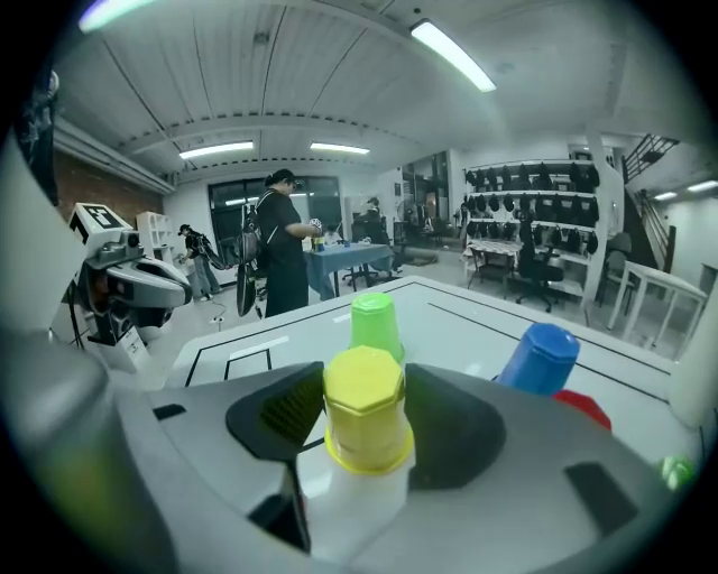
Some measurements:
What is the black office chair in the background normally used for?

Sitting on

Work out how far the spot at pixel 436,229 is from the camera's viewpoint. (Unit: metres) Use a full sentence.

The spot at pixel 436,229 sits 4.2 m from the camera.

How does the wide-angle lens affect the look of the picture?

It bends straight lines into curves and leaves the corners dark.

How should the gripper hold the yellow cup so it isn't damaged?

Grip its sides gently, without squeezing hard.

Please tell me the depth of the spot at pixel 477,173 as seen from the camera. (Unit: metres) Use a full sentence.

The spot at pixel 477,173 appears at a camera distance of 2.1 m.

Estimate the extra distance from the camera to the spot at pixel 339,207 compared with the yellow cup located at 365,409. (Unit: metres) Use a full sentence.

How much farther the spot at pixel 339,207 is than the yellow cup located at 365,409 from the camera: 4.8 m.

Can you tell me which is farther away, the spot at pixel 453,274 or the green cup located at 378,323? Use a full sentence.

Between the green cup located at 378,323 and the spot at pixel 453,274, the one that lies farther from the camera is the spot at pixel 453,274.

